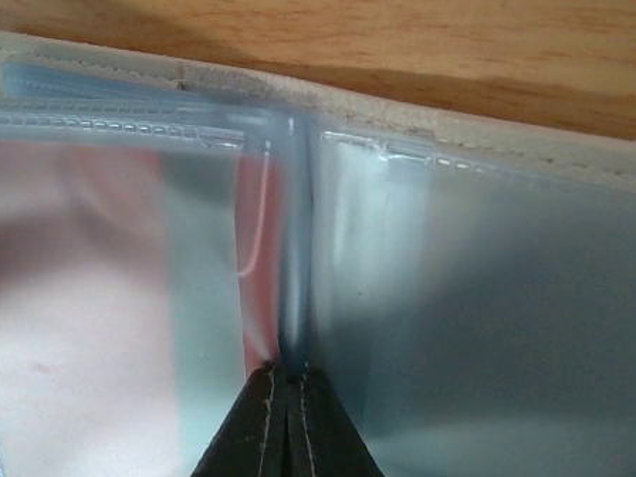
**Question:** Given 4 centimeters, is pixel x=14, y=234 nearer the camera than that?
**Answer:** no

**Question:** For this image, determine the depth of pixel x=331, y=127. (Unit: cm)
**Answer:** 7.4 centimeters

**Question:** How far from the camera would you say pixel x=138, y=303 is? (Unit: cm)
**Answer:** 9.4 centimeters

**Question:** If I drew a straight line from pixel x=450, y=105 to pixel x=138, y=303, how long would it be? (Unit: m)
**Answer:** 0.060 meters

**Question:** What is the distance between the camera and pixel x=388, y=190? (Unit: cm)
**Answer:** 7.3 centimeters

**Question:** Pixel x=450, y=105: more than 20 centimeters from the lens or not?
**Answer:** no

